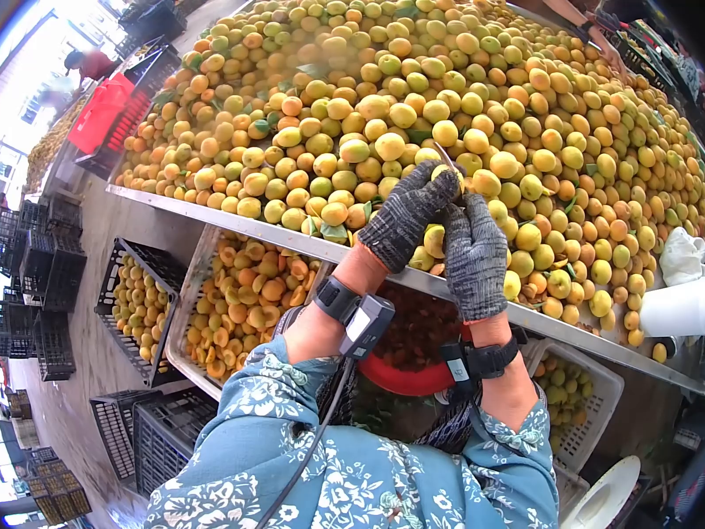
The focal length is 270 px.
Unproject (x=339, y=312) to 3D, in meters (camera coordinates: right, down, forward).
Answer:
(-0.014, 0.052, 0.290)

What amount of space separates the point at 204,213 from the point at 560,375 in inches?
36.13

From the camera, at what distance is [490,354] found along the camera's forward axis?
0.243 m

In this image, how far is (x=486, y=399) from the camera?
0.849 feet

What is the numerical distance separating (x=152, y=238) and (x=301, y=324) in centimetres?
114.8

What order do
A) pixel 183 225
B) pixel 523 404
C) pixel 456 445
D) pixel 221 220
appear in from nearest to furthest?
pixel 523 404, pixel 456 445, pixel 221 220, pixel 183 225

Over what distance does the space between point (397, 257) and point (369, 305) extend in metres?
0.059

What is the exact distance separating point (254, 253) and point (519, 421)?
0.640 m

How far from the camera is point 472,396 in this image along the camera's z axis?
0.286m

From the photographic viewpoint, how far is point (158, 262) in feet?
2.627

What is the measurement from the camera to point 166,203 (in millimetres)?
461

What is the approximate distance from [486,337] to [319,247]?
250mm

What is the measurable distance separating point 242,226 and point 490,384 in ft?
1.371

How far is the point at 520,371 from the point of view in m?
0.237

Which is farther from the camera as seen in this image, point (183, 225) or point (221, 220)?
point (183, 225)

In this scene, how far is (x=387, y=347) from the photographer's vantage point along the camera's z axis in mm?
644

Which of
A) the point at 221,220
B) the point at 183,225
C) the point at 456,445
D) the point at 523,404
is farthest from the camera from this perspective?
the point at 183,225

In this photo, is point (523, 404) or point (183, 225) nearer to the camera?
point (523, 404)

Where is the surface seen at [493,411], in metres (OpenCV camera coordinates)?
(0.165, 0.165, 0.247)

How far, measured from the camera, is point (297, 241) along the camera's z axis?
1.280 ft

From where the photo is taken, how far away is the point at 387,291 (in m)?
0.692

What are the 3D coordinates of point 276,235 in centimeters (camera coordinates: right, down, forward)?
(-11.3, -4.4, 39.5)
